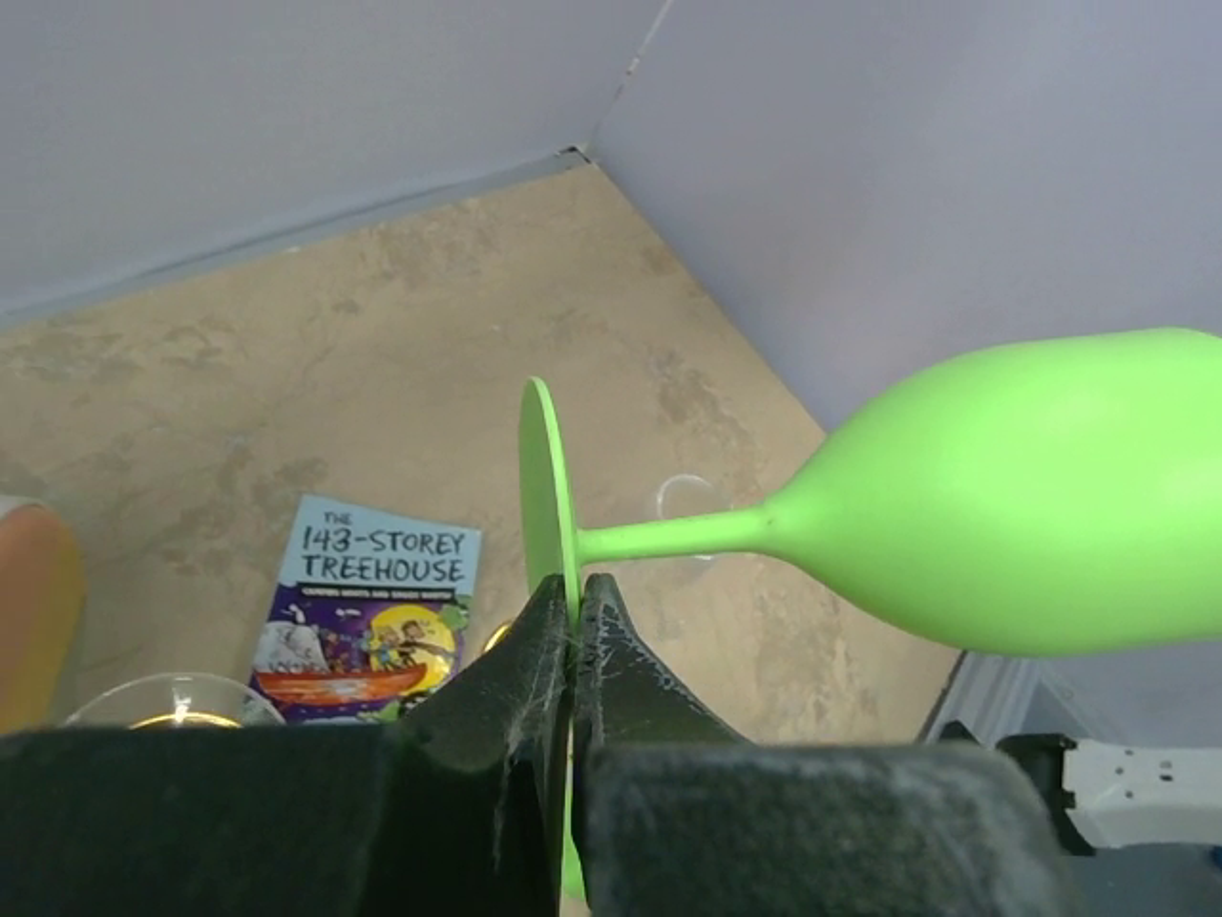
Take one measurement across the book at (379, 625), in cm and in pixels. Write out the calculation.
True size ≈ 12.6 cm
Edge pixels: (271, 602), (460, 642)
Size in pixels = sqrt((460 - 271)^2 + (642 - 602)^2) = 193 px
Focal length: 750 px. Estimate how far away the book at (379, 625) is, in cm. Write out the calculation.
Depth = focal length * true size / size in pixels = 750 * 12.6 / 193 = 49.0 cm
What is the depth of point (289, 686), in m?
0.46
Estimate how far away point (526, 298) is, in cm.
73.6
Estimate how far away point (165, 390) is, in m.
0.53
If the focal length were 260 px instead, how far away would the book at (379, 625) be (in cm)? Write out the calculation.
Depth = focal length * true size / size in pixels = 260 * 12.6 / 193 = 17.0 cm
